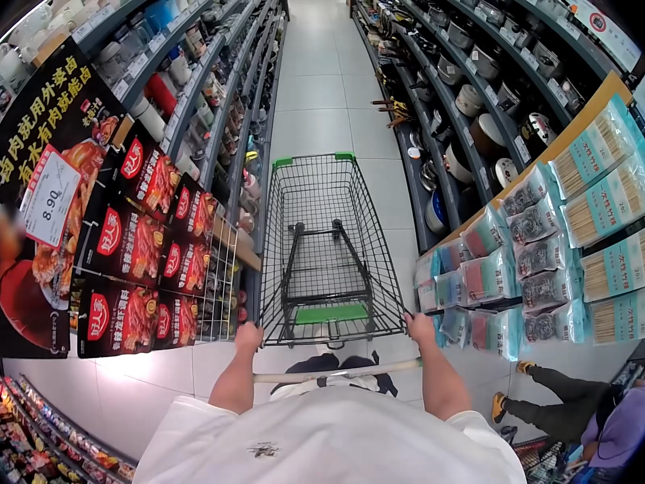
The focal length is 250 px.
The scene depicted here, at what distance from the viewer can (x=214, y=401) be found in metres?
0.33

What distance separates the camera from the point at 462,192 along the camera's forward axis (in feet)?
4.00

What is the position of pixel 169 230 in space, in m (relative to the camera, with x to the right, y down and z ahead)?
(-0.400, -0.031, 0.566)

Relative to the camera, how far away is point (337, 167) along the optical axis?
43.25 inches

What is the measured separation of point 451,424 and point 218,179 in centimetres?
122.9

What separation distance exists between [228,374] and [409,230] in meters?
1.62

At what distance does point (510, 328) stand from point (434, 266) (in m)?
0.63

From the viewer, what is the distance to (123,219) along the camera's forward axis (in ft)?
1.26

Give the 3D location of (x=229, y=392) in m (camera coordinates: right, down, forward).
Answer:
(-0.164, 0.269, 0.364)

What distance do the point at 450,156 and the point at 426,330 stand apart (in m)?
1.03

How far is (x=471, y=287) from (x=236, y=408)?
80.4 centimetres

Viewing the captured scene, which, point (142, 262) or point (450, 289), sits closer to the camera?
point (142, 262)

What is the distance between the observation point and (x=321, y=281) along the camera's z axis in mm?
1201

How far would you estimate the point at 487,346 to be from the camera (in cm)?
63.3

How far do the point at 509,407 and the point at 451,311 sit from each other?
50.57 inches

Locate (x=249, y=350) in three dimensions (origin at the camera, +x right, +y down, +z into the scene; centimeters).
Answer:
(-18.1, 27.4, 56.7)

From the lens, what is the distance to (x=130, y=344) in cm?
38.4

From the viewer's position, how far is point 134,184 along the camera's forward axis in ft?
1.35

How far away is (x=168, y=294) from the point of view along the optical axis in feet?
1.89
